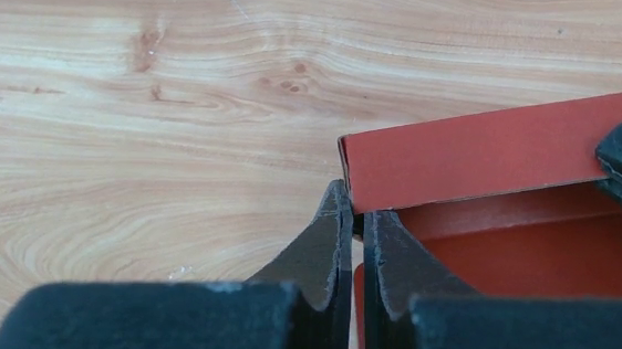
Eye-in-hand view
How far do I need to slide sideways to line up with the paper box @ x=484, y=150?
right by 3.2 cm
